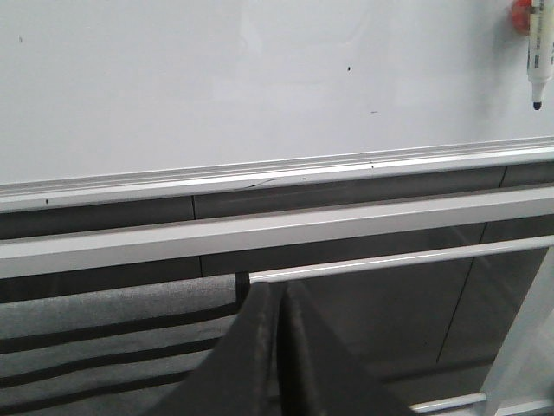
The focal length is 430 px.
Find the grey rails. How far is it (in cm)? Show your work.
Location: (260, 229)
Edge pixels: (275, 213), (278, 245)
Size in pixels = √((278 − 275)² + (245 − 213)²) = 32 px
True size ≈ 2.3 cm
Distance = focal length × true size ÷ size in pixels = 430 × 2.3 ÷ 32 = 30.9 cm
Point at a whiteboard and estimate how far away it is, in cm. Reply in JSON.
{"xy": [217, 79], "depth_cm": 23.1}
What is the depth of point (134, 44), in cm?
21.6
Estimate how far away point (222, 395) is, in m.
0.065
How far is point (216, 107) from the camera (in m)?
0.243
